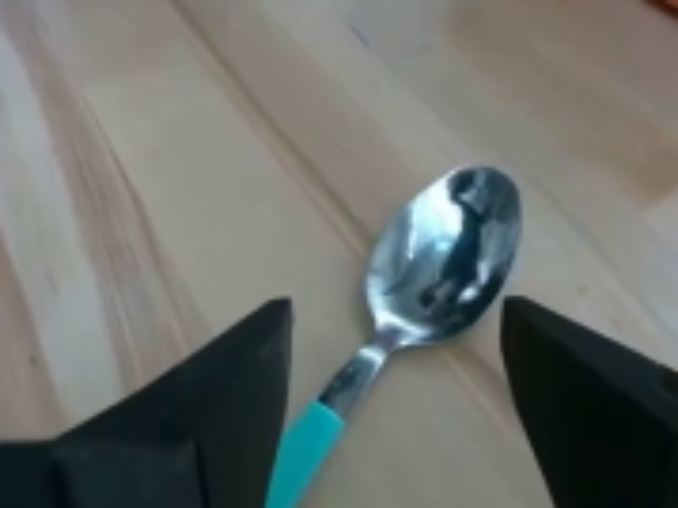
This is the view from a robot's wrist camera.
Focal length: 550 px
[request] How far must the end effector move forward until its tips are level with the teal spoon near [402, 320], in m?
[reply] 0.038 meters
